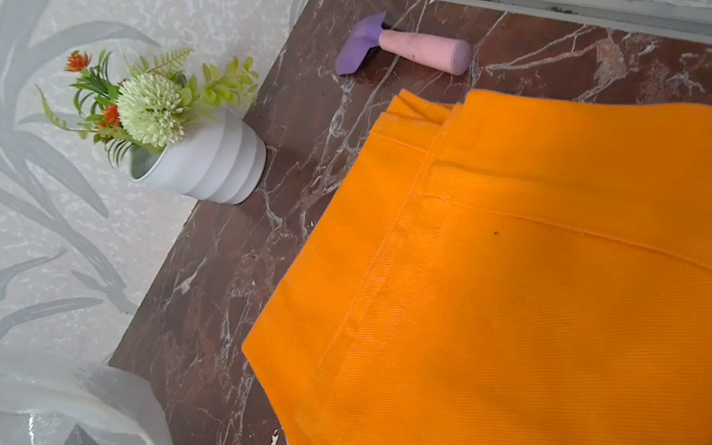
Between pixel 329,370 and pixel 367,67, the greater distance from the camera belongs to pixel 367,67.
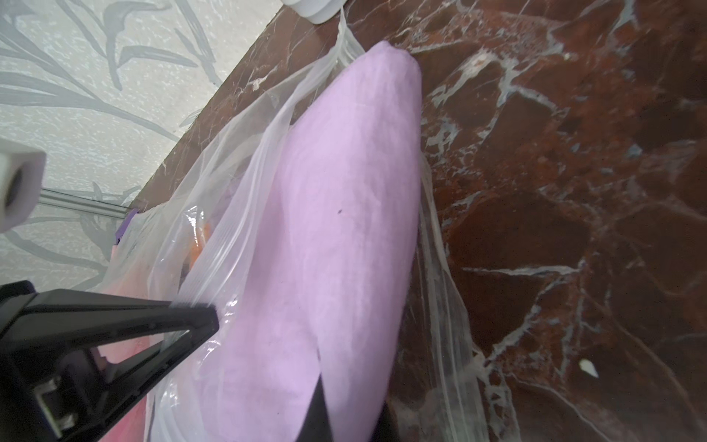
Between pixel 149,351 and pixel 88,251, the greater distance from the camera belongs to pixel 88,251.
